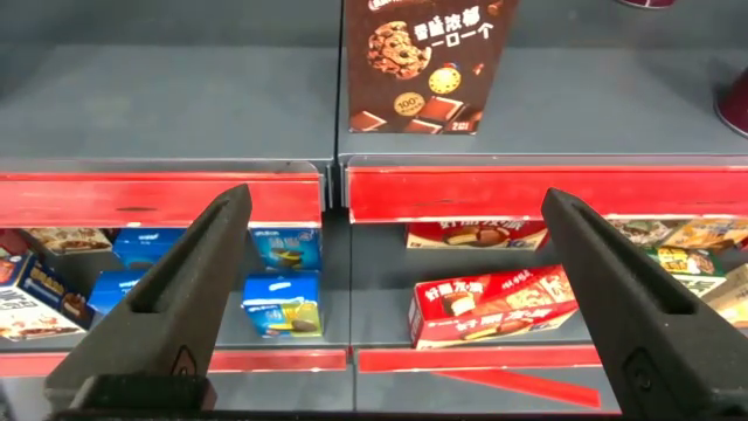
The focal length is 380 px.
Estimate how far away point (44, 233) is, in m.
0.597
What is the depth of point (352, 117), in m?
0.265
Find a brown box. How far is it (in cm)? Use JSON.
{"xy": [424, 42], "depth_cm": 21.9}
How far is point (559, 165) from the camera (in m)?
0.272
